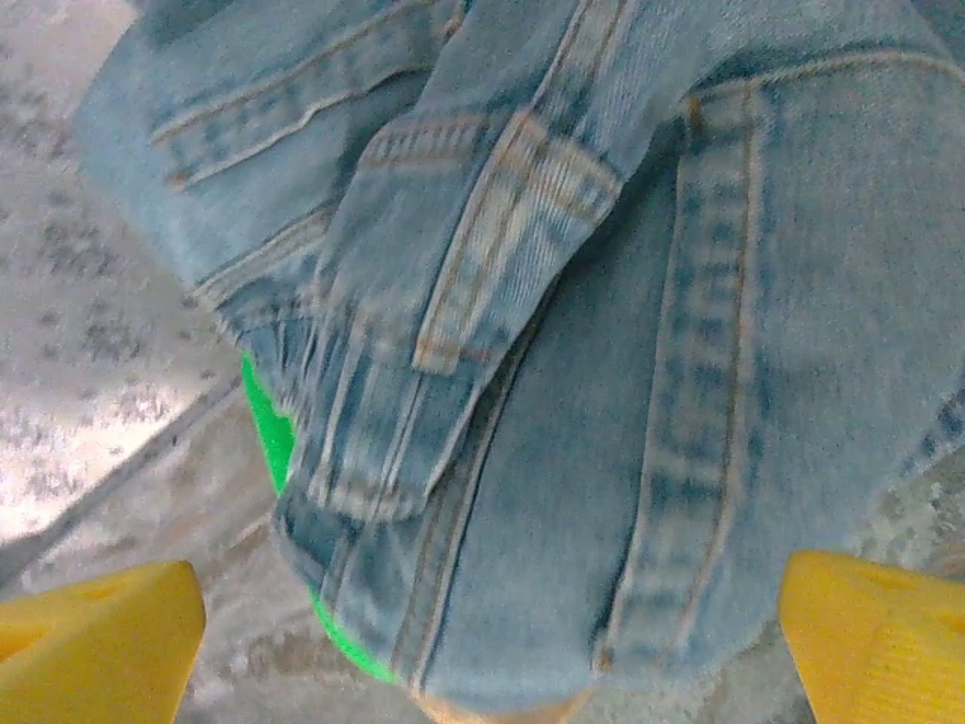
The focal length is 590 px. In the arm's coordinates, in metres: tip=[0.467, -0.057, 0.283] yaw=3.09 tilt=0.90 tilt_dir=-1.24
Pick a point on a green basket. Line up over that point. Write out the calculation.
Green basket: pixel (276, 433)
Spot straight below the gripper: (597, 586)
Offset right in the picture ≈ -0.209 m
Offset up in the picture ≈ 0.086 m
Picture right, in the arm's axes = (cos(yaw), sin(yaw)) = (cos(3.09), sin(3.09)) = (-0.999, 0.052)
Picture up, in the arm's axes = (-sin(yaw), cos(yaw)) = (-0.052, -0.999)
Move = offset right × picture right + offset up × picture up = -0.209 × (-0.999, 0.052) + 0.086 × (-0.052, -0.999) = (0.204, -0.097) m
Target = tip + move = (0.467, -0.057) + (0.204, -0.097) = (0.671, -0.154) m
Length of the move = √(0.204² + (-0.097)²) = 0.226 m
Lined up before the move (within 0.02 m)? 0.226 ≥ 0.02, so no
